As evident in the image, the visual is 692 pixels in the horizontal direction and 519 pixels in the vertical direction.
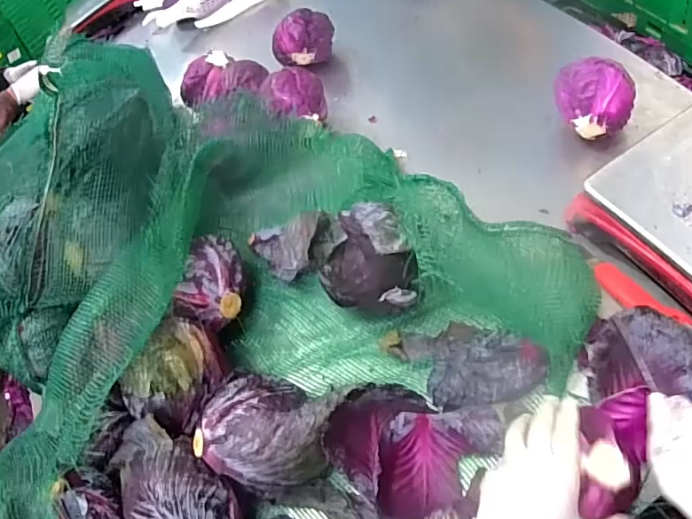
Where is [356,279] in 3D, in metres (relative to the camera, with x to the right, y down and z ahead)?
(0.010, 0.020, 0.555)

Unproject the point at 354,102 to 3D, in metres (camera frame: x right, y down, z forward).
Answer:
(0.003, -0.253, 0.868)

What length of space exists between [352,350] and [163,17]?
1057mm

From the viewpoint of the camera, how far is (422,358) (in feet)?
1.823

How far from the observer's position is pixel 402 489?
492 mm

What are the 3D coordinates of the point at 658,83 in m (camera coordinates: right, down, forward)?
(0.453, -0.285, 0.699)

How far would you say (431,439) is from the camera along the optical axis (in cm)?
50.7

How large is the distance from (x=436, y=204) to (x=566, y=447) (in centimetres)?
29.0

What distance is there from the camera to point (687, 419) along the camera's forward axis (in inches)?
13.26

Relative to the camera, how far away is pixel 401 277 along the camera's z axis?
55.3cm

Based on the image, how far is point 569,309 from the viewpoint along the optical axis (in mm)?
502

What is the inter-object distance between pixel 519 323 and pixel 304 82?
18.97 inches

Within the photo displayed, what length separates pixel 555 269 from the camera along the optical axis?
51.7 centimetres

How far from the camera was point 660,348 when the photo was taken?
0.461m

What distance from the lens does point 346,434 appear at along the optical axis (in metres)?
0.520
